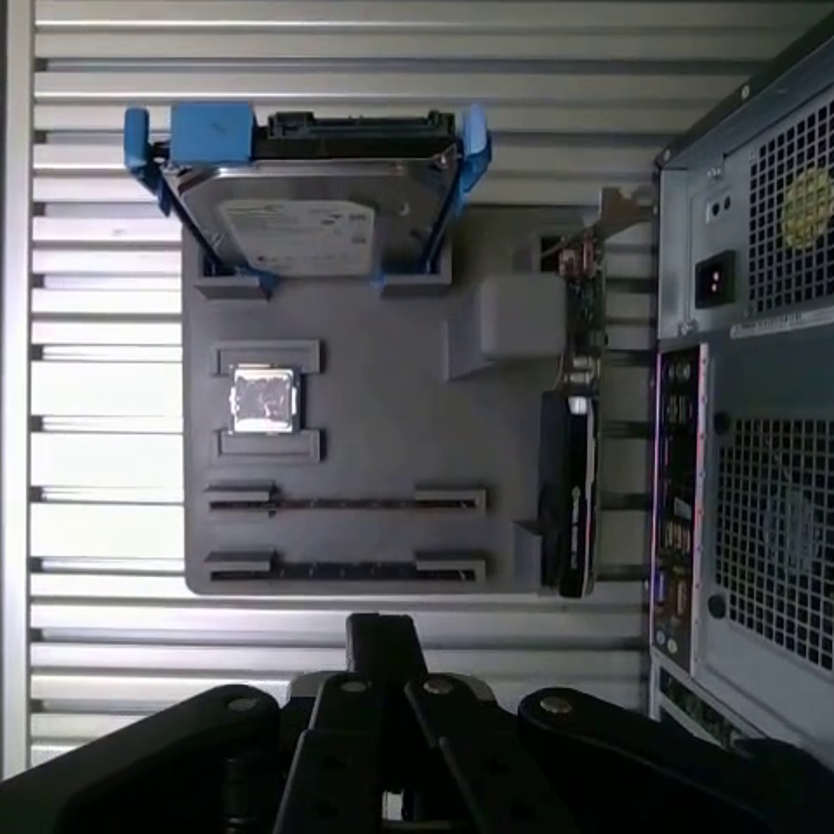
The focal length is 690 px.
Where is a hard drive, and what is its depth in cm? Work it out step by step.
Pixel: (299, 195)
Endpoints: (156, 194), (465, 199)
Size in pixels = √((465 - 156)² + (199 - 194)²) = 309 px
True size ≈ 11.1 cm
Distance = focal length × true size / size in pixels = 690 × 11.1 / 309 = 24.8 cm
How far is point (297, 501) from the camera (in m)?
0.366
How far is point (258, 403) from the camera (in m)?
0.357
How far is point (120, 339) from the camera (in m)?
0.378
